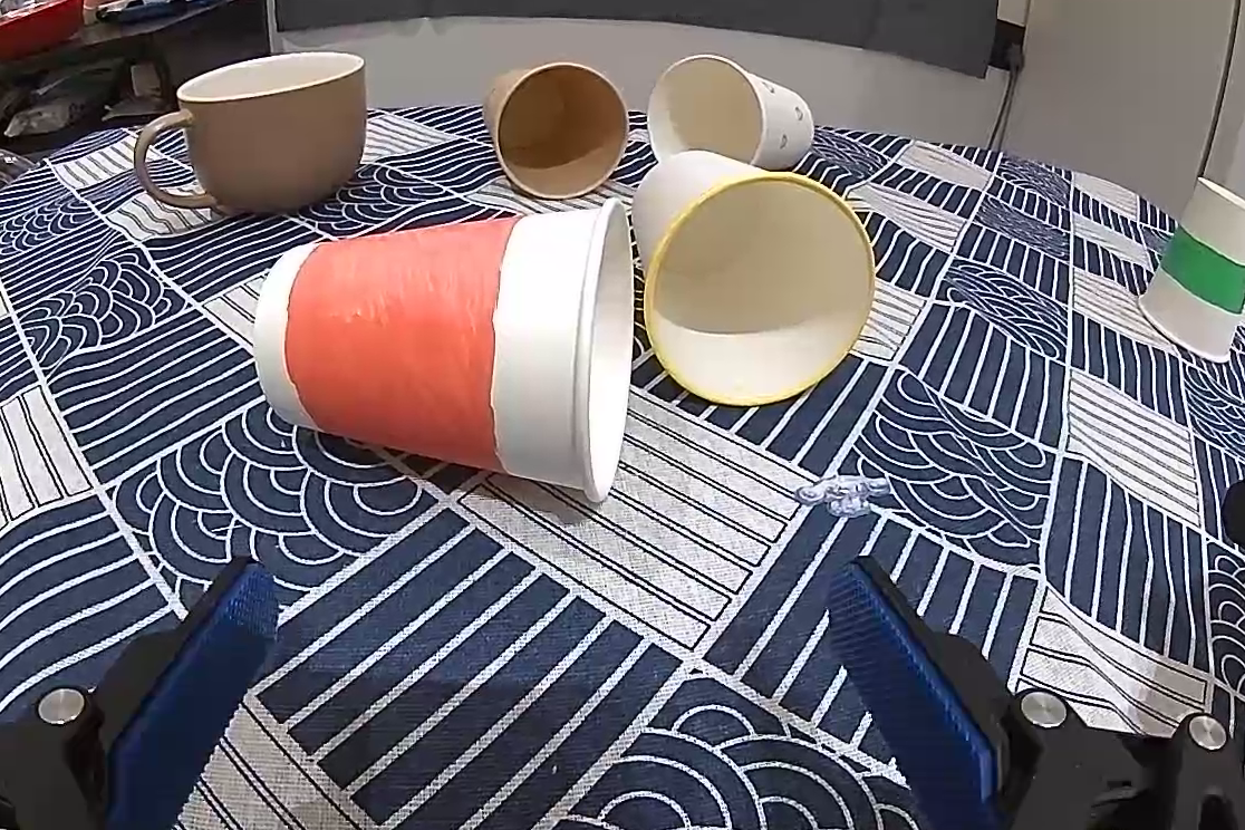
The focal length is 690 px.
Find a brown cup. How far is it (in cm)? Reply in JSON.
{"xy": [556, 128], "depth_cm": 36.4}
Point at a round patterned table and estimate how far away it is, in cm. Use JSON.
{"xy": [552, 816], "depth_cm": 11.4}
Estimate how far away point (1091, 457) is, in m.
0.198
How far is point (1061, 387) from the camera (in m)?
0.233
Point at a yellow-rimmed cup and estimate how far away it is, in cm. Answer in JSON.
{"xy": [758, 286], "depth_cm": 21.6}
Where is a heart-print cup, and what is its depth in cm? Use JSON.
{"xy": [729, 113], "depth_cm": 34.2}
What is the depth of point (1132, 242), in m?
0.401
